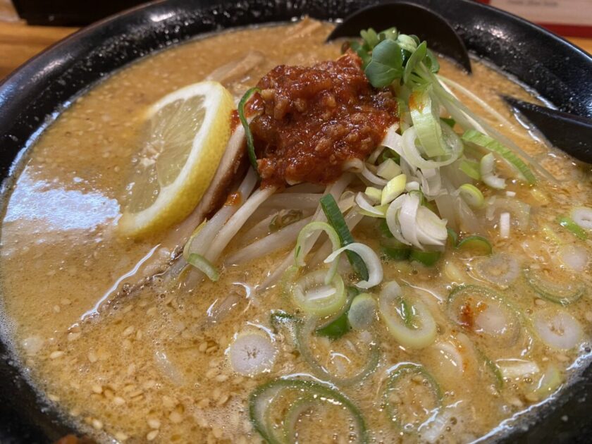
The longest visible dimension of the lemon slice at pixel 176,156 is 5.4 cm.
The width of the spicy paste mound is 4.3 cm.
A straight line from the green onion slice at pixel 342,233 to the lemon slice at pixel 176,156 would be 5.9 cm long.
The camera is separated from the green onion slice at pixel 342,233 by 19.5 cm.
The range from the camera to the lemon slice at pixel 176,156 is 21.3 cm.
